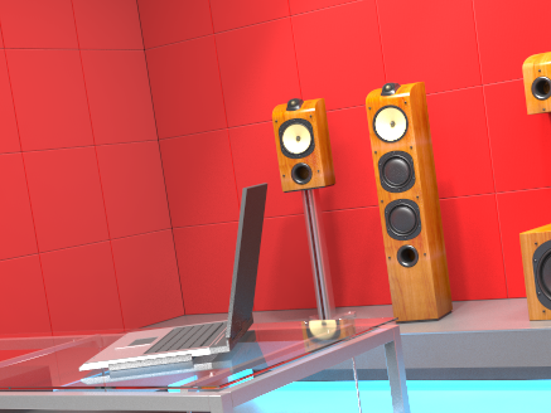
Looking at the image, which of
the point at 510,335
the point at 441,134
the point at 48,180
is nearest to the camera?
the point at 510,335

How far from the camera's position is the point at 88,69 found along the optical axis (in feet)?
19.6

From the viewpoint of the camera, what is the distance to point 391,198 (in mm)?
4869

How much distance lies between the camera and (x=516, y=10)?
5.04 metres

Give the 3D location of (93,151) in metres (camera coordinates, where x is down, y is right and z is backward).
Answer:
(-0.28, -0.95, -5.93)

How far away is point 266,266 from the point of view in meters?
6.00

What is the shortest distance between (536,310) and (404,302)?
64 centimetres

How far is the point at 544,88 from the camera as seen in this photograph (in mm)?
4980

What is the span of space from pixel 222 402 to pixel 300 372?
21cm

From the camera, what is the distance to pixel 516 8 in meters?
5.03

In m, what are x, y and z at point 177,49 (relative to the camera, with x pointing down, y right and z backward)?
(-0.85, -0.53, -6.19)

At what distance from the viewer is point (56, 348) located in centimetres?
237

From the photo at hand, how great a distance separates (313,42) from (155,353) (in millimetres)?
3890

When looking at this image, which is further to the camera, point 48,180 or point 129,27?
point 129,27

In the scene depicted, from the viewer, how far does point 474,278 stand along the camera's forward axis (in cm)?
529

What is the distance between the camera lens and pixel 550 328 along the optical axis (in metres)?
4.25

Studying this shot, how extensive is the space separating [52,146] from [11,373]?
3700mm

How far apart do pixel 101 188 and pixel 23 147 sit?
1.79 feet

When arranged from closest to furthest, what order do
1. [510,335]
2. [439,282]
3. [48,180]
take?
[510,335]
[439,282]
[48,180]

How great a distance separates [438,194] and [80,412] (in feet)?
9.92

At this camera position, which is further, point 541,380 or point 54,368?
point 541,380

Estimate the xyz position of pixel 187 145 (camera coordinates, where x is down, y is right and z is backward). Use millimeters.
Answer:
(-332, -483, -6222)
